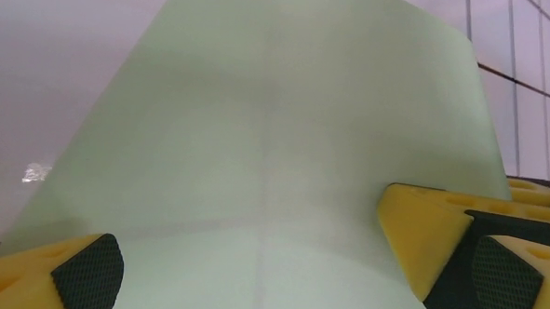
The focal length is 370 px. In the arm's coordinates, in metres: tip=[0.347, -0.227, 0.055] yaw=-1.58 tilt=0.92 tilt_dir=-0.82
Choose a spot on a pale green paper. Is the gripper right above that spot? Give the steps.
Pale green paper: pixel (285, 90)
Where the gripper would land: (205, 228)
Offset right in the image ~ 0.036 m
Offset up in the image ~ 0.053 m
Image right, in the arm's axes = (cos(yaw), sin(yaw)) = (cos(-1.58), sin(-1.58)) = (-0.009, -1.000)
Image up, in the arm's axes = (-sin(yaw), cos(yaw)) = (1.000, -0.009)
Move = offset right * image right + offset up * image up = 0.036 * (-0.009, -1.000) + 0.053 * (1.000, -0.009) = (0.053, -0.036) m
New position = tip + move = (0.347, -0.227) + (0.053, -0.036) = (0.400, -0.263) m
Distance to move = sqrt(0.053**2 + (-0.036)**2) = 0.064 m
Lined up (within 0.02 m)? 0.064 >= 0.02, so no
